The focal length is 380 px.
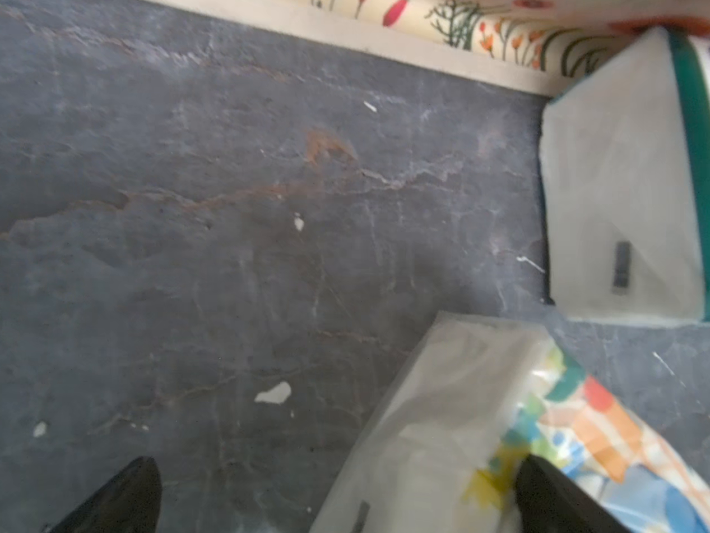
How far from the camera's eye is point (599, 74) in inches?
5.66

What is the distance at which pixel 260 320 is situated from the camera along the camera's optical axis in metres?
0.124

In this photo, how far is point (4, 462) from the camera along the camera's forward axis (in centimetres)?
9.8

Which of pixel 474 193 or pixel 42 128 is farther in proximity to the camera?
pixel 474 193

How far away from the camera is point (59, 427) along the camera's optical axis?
0.103 m

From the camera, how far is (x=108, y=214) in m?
0.112

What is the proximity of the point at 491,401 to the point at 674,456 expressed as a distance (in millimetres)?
56

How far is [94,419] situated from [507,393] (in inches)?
4.47

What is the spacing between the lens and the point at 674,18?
132 millimetres

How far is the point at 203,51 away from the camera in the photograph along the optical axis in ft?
0.413

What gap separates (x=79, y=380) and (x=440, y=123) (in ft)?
0.498

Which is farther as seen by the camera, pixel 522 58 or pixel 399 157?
pixel 522 58

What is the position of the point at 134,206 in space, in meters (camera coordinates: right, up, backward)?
(-0.069, 0.018, -0.114)

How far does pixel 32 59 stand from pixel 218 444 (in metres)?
0.124

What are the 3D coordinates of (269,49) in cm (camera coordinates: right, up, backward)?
(-3.2, 7.4, -13.4)

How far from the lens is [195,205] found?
12.1cm

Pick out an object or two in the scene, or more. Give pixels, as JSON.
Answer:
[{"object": "pack", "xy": [444, 442]}]
